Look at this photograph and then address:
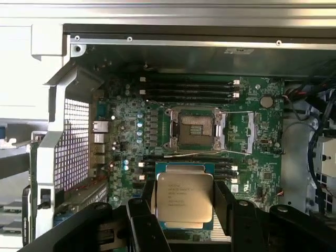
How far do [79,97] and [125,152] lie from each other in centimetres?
12.0

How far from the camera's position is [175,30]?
190 mm

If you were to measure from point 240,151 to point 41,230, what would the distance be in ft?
0.942

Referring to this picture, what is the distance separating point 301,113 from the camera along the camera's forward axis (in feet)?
1.156

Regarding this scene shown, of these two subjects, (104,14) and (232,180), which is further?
(232,180)

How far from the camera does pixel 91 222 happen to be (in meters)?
0.086

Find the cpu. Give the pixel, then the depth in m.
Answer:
[184, 198], 0.135 m

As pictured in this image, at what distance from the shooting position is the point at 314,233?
78 mm

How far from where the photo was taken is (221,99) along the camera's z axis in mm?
336

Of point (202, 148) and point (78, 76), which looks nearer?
point (78, 76)

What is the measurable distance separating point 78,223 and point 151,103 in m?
0.273

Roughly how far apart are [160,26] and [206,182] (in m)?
0.145

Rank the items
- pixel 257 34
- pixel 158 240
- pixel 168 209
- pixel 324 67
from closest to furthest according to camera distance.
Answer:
pixel 158 240
pixel 168 209
pixel 257 34
pixel 324 67

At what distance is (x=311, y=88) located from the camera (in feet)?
1.094

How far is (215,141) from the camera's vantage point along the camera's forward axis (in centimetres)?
33.9

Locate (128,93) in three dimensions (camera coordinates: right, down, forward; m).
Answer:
(-0.064, -0.058, 0.338)

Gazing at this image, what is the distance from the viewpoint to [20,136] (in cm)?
35.1

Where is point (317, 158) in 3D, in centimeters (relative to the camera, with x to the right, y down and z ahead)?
(20.5, 4.1, 27.9)
